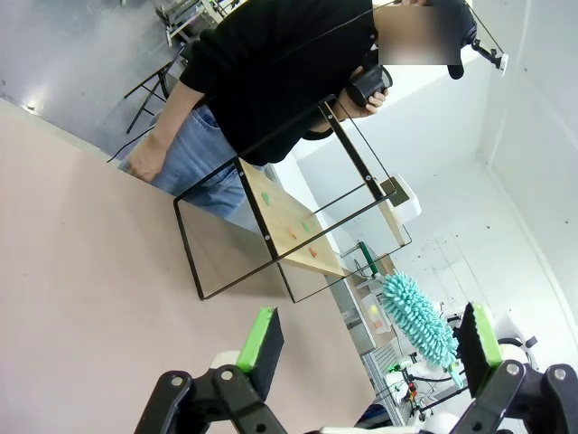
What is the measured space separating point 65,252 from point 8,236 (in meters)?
0.10

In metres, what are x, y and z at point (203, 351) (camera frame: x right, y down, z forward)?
(-0.163, 0.248, 0.582)

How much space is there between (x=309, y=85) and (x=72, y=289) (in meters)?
0.64

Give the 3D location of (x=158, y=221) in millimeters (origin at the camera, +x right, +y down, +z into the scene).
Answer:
(-291, 0, 693)

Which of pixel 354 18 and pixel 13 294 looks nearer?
pixel 13 294

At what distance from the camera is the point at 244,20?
606 mm

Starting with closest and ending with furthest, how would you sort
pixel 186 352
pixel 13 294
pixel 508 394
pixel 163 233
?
pixel 508 394, pixel 13 294, pixel 186 352, pixel 163 233

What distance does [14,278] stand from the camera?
274mm

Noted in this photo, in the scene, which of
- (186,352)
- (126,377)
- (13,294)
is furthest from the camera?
(186,352)

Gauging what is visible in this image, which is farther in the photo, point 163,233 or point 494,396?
point 163,233

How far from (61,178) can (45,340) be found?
0.902 ft

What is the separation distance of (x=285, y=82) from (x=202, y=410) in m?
0.72

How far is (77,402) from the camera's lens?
0.877 feet

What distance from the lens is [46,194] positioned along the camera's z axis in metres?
0.39

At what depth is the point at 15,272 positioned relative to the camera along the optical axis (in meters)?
0.28

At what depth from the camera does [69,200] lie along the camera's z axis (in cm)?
43.5

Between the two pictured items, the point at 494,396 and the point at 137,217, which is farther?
the point at 137,217

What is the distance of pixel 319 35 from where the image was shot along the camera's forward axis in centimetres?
65.0

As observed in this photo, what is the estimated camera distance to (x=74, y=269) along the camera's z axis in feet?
1.25

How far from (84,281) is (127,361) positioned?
12.6 centimetres

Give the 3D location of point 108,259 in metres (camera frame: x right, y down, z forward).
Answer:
(-0.289, 0.060, 0.469)

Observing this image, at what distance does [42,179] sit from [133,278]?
0.22 metres

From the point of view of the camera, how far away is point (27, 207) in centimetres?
34.0
